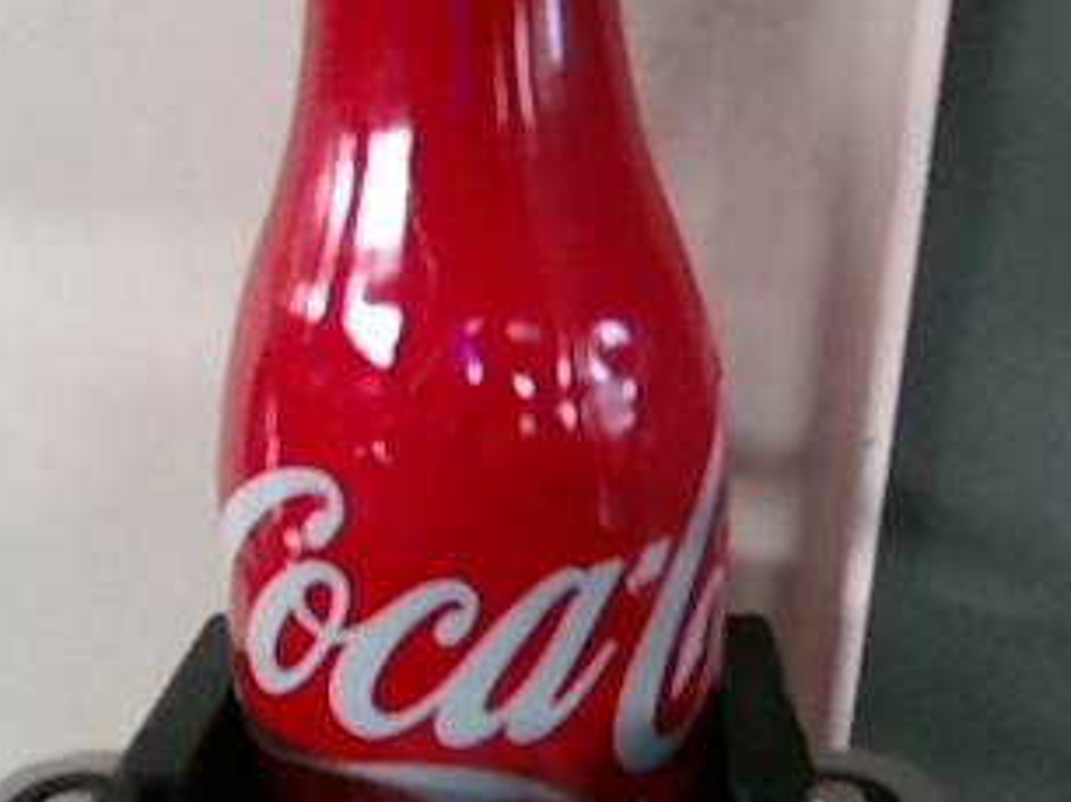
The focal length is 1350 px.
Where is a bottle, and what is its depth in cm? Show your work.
Location: (474, 446)
Endpoints: (239, 322), (705, 322)
Apparent size = 705 - 239 = 466 px
Real size ≈ 4.0 cm
Distance from the camera = focal length * real size / apparent size = 1350 * 4.0 / 466 = 11.6 cm
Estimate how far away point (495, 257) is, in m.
0.106
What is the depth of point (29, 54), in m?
0.193
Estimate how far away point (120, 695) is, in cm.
20.8
